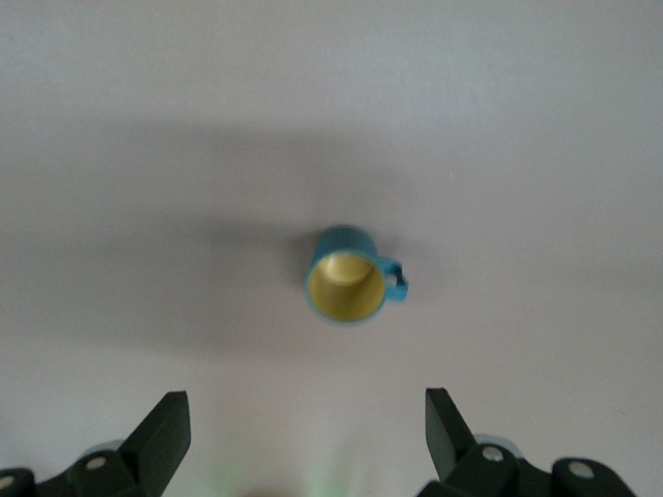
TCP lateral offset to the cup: Right: 34 mm
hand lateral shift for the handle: Right: 80 mm
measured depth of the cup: 488 mm
